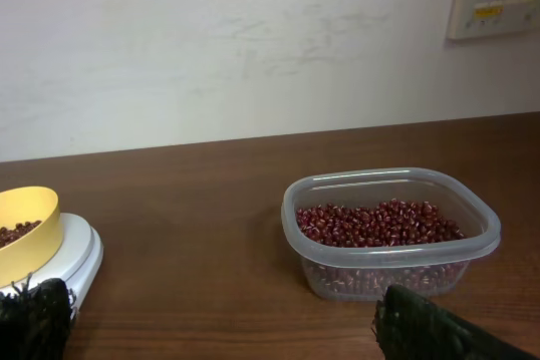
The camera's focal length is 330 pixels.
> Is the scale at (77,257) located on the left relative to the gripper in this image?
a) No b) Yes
b)
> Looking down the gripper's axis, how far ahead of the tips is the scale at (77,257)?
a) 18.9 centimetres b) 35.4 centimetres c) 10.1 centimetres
a)
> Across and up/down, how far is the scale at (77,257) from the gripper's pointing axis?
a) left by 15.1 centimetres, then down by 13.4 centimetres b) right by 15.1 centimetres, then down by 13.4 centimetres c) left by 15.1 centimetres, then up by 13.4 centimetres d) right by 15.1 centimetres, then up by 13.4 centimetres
a)
